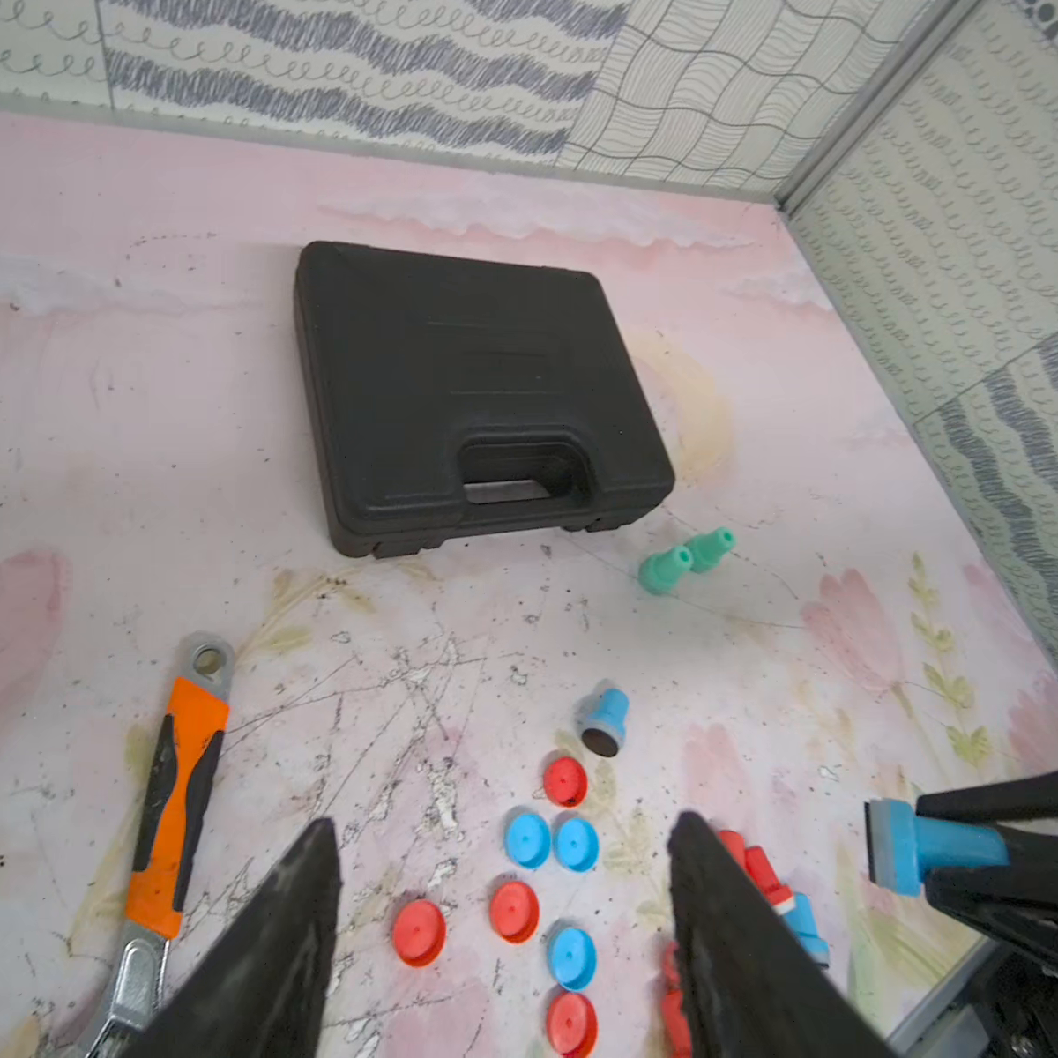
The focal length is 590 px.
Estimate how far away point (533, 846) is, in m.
0.334
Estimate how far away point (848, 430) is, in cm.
63.7
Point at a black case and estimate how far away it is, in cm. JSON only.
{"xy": [467, 368], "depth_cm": 37.5}
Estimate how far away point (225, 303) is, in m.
0.404
